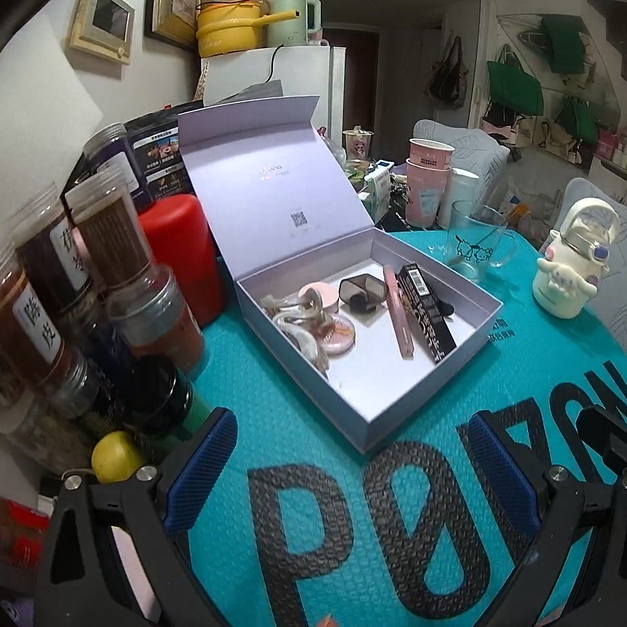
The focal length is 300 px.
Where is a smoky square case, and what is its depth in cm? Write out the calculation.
Position in the image: (365, 292)
Opposite edges: (340, 300), (386, 288)
Size in pixels = sqrt((386 - 340)**2 + (300 - 288)**2) = 48 px
Actual size ~ 6.0 cm
Depth = focal length * actual size / size in pixels = 300 * 6.0 / 48 = 37.5 cm
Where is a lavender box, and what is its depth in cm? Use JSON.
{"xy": [298, 376], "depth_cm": 28.3}
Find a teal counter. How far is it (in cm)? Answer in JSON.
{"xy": [519, 366], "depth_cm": 32.0}
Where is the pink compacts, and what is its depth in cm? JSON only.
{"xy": [336, 332], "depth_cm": 33.0}
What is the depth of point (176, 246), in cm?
26.6
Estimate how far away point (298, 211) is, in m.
0.368
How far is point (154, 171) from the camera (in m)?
0.290
